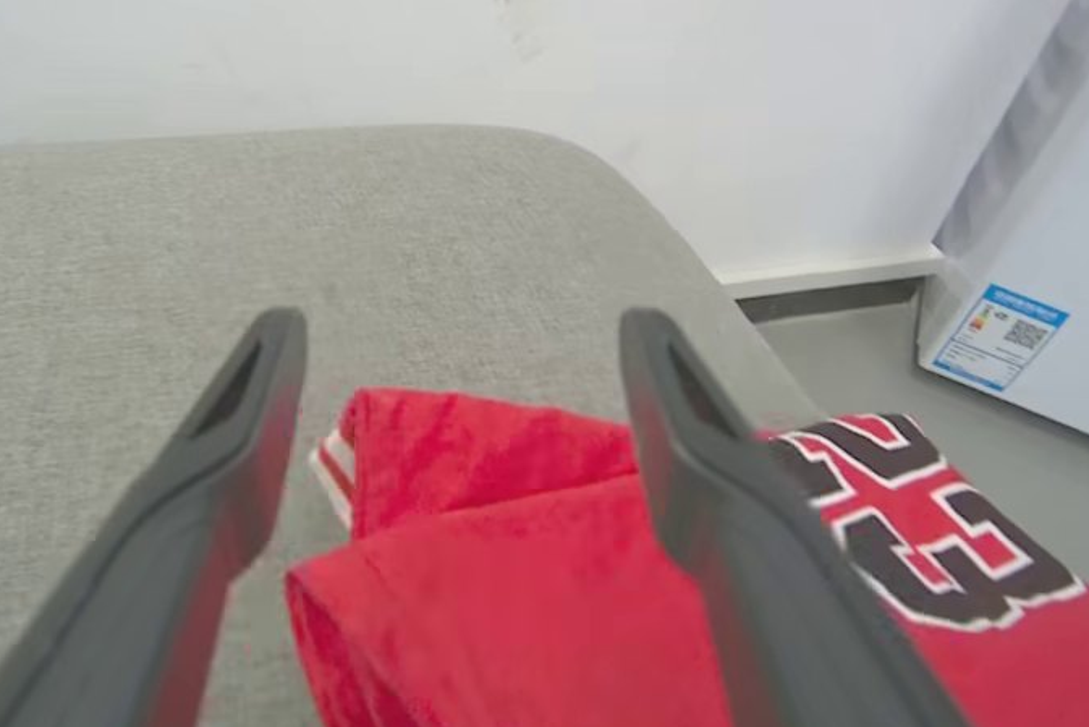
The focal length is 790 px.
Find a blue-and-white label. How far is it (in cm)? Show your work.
Location: (1008, 329)
Opposite edges: (966, 381), (1029, 299)
Size in pixels = √((1029 - 966)² + (381 - 299)²) = 103 px
Actual size ≈ 10.3 cm
Distance from the camera = focal length × actual size / size in pixels = 790 × 10.3 / 103 = 79.0 cm
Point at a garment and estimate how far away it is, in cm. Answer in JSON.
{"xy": [497, 620], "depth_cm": 16.1}
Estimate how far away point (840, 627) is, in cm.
6.4
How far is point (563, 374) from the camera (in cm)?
28.4
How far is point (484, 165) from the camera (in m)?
0.402
